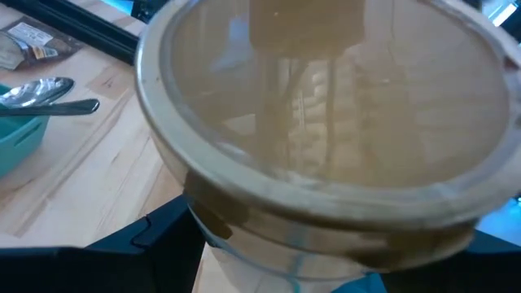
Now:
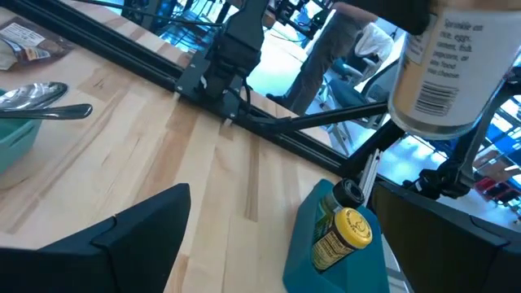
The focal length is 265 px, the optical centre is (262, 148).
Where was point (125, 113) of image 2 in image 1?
[135, 111]
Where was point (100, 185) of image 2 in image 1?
[110, 185]
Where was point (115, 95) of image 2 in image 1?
[124, 93]
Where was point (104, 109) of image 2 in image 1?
[113, 107]
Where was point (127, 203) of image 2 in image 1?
[138, 204]
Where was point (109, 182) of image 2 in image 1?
[119, 182]
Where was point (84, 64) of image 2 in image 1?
[92, 63]
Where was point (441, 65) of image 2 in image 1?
moved
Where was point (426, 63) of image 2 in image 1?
moved
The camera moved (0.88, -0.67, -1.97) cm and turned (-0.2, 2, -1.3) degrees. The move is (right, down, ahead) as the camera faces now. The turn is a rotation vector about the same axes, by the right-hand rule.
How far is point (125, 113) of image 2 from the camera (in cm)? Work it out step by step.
Same point in image 1: (135, 111)
Lens distortion: small
Without the rotation = (135, 111) rotated by (0.2, -2, 1.3) degrees = (124, 106)
Shift in y = 106 - 113 = -7 px, too small to triangulate
Depth: about 39.1 cm
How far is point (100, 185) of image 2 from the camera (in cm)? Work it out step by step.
Same point in image 1: (110, 185)
Lens distortion: small
Without the rotation = (110, 185) rotated by (0.2, -2, 1.3) degrees = (97, 181)
Shift in y = 181 - 185 = -4 px, too small to triangulate
Depth: about 29.6 cm
